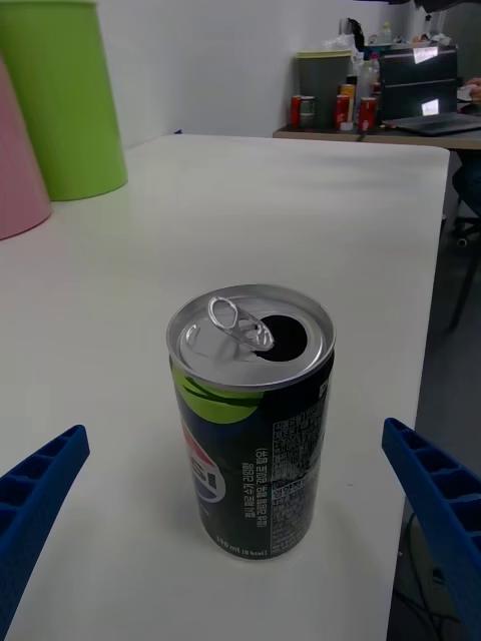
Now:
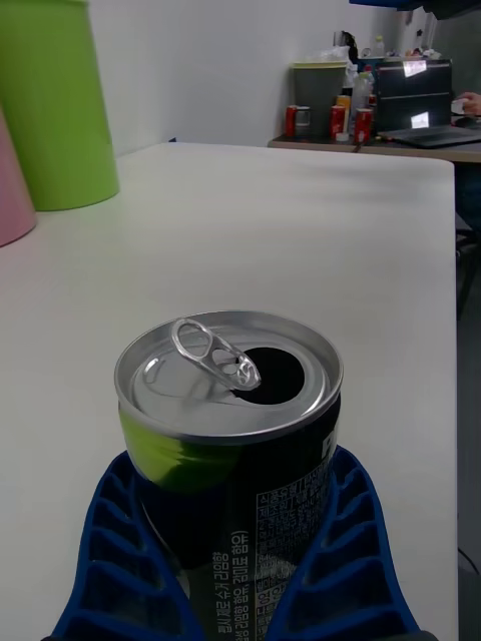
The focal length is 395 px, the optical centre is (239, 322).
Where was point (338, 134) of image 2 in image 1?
[342, 123]
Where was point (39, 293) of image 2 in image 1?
[57, 274]
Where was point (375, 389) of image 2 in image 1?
[354, 351]
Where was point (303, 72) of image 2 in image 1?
[307, 62]
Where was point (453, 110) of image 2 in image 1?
[459, 97]
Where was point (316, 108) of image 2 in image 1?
[320, 98]
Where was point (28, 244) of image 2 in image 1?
[45, 231]
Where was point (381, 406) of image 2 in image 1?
[358, 365]
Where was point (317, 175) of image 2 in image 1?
[316, 164]
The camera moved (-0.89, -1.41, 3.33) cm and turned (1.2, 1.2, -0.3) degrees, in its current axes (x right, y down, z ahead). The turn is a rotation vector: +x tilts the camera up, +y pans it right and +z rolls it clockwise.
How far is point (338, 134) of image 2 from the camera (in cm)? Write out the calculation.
Same point in image 1: (342, 123)
Lens distortion: small
Corrected for the turn = (342, 123) rotated by (-1.2, -1.2, 0.3) degrees = (333, 135)
Shift in x = 333 - 338 = -5 px, too small to triangulate
Depth by eye ~ 143.5 cm
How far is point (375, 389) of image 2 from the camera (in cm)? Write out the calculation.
Same point in image 1: (354, 351)
Lens distortion: small
Corrected for the turn = (354, 351) rotated by (-1.2, -1.2, 0.3) degrees = (345, 360)
Shift in x = 345 - 375 = -30 px
Pixels from centre = 345 - 239 = 106 px
Depth = (focal length * move right - pixels from centre * move ahead) / shift = (395 * (-0.89) - 106 * 3.33) / (-30) = (-351.55 - 352.98) / (-30) = -704.53 / (-30) = 23.5 cm
